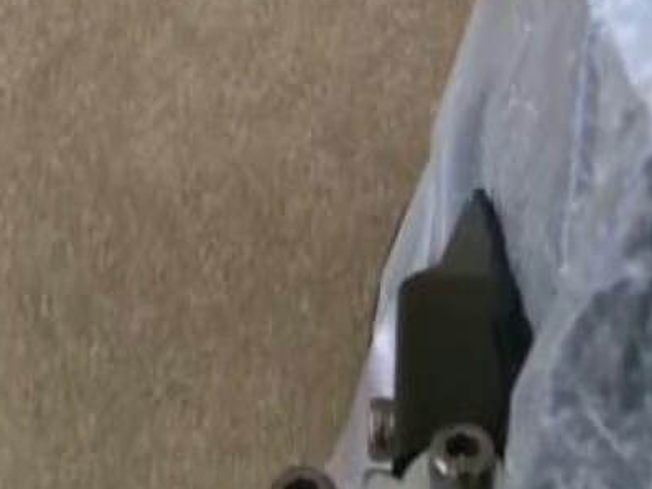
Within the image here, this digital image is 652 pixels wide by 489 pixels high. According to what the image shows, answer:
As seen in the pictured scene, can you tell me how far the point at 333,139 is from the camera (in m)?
0.430

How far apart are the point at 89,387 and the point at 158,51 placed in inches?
5.51

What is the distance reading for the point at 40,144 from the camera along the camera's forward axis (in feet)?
1.427

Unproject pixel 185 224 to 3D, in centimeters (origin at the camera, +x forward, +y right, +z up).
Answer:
(42.0, -7.0, 0.7)

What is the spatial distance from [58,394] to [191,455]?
2.68 inches

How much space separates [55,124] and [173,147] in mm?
62

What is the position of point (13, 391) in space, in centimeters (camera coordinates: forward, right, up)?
(40.1, -14.7, -5.3)

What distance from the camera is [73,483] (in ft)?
1.273

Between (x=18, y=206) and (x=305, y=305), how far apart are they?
15.0cm

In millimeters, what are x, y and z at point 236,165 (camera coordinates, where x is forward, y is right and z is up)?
(428, -45, 31)

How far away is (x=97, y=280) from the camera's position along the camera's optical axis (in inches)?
16.29

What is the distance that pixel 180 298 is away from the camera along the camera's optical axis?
410mm

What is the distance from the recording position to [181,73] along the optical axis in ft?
1.455

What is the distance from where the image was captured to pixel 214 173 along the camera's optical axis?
427 millimetres

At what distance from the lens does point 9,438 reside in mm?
395

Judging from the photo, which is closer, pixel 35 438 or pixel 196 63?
pixel 35 438

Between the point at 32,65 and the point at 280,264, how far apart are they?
15.8 centimetres

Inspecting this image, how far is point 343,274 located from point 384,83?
0.279 ft

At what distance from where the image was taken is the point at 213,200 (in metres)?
0.424
